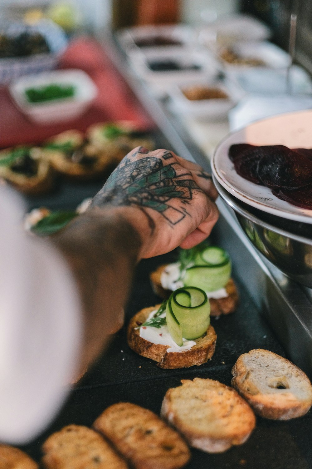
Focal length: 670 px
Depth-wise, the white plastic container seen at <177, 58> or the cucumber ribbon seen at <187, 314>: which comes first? cucumber ribbon
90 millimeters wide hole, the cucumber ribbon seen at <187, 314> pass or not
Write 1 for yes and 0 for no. 1
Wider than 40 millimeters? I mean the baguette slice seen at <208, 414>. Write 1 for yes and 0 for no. 1
